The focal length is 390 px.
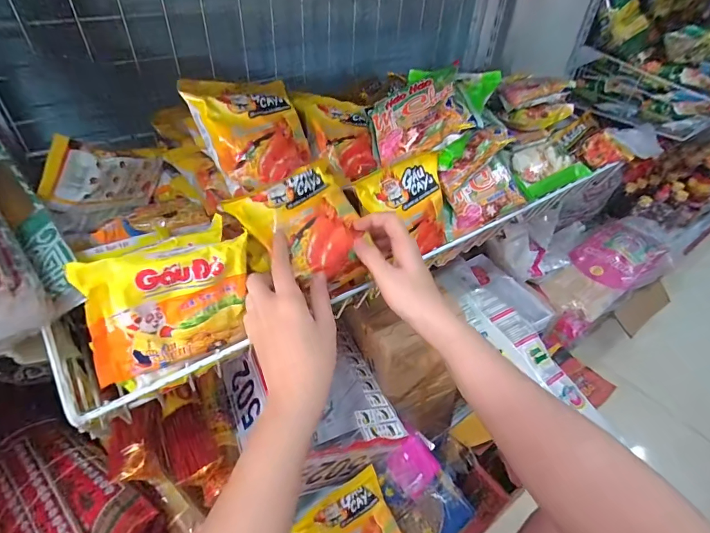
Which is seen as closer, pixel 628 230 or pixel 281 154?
pixel 281 154

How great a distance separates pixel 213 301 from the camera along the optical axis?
13.55 inches

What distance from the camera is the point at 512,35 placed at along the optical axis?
0.904 metres

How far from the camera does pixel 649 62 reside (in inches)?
39.43

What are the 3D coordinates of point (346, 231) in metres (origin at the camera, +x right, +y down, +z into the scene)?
(-0.008, -0.036, 0.394)

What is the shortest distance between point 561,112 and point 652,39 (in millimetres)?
612

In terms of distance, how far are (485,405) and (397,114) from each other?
34.9 cm

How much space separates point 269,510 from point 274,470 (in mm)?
22

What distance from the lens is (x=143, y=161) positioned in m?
0.473

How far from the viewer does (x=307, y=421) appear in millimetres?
285

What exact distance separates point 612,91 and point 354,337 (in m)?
1.012

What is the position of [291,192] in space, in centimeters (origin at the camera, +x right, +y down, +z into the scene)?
(-6.5, -7.6, 39.5)

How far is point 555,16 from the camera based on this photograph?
3.088 feet

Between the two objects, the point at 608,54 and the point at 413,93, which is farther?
the point at 608,54

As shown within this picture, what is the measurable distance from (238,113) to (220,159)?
54 millimetres

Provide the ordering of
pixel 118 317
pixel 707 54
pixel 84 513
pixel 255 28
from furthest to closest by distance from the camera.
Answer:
pixel 707 54 → pixel 255 28 → pixel 84 513 → pixel 118 317

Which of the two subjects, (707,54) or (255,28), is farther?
(707,54)

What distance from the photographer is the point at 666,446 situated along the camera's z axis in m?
1.018

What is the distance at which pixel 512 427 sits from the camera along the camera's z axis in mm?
288

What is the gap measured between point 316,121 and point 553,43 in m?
0.848

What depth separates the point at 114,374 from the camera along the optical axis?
327 millimetres

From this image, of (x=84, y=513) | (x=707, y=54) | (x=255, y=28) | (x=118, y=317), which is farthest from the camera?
(x=707, y=54)

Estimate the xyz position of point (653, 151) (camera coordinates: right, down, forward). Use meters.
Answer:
(0.674, -0.260, 0.878)
